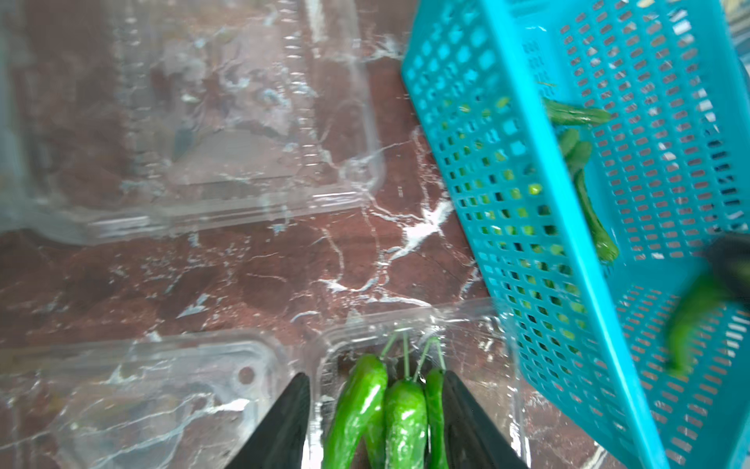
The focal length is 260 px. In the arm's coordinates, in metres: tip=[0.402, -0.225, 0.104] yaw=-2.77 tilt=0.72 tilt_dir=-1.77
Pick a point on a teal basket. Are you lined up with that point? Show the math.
Teal basket: at (641, 59)
Where the gripper would land if lowered vertically: (319, 330)
Gap right in the image ~ 0.278 m
Gap up in the image ~ 0.217 m
Image right, in the arm's axes = (cos(yaw), sin(yaw)) = (cos(-2.77), sin(-2.77)) = (-0.932, -0.363)
Image up, in the arm's axes = (-sin(yaw), cos(yaw)) = (0.363, -0.932)
Move = gap right * image right + gap up * image up = 0.278 * (-0.932, -0.363) + 0.217 * (0.363, -0.932) = (-0.180, -0.303) m
New position = tip + move = (0.402, -0.225) + (-0.180, -0.303) = (0.222, -0.528) m
Distance to move = sqrt((-0.180)**2 + (-0.303)**2) = 0.352 m
Lined up (within 0.02 m)? 0.352 >= 0.02, so no
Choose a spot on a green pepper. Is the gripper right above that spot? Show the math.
Green pepper: at (360, 399)
Where the gripper would land if lowered vertically: (319, 330)
Gap right in the image ~ 0.020 m
Gap up in the image ~ -0.034 m
Image right, in the arm's axes = (cos(yaw), sin(yaw)) = (cos(-2.77), sin(-2.77)) = (-0.932, -0.363)
Image up, in the arm's axes = (-sin(yaw), cos(yaw)) = (0.363, -0.932)
Move = gap right * image right + gap up * image up = 0.020 * (-0.932, -0.363) + (-0.034) * (0.363, -0.932) = (-0.031, 0.024) m
New position = tip + move = (0.402, -0.225) + (-0.031, 0.024) = (0.371, -0.201) m
Distance to move = sqrt((-0.031)**2 + 0.024**2) = 0.039 m
Lined up (within 0.02 m)? 0.039 >= 0.02, so no
